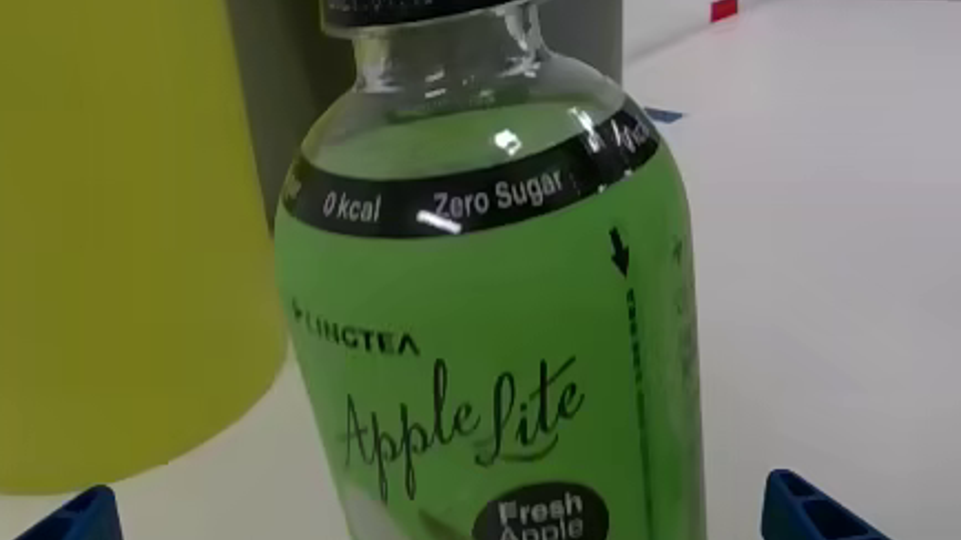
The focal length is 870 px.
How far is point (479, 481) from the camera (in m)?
0.12
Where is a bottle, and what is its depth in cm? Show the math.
Position in the image: (501, 496)
Endpoints: (310, 406), (698, 372)
Size in the image = sqrt((698 - 310)**2 + (406 - 372)**2) = 389 px
Real size ~ 5.7 cm
Depth = focal length * real size / size in the image = 870 * 5.7 / 389 = 12.7 cm
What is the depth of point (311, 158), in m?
0.12
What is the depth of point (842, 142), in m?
0.52
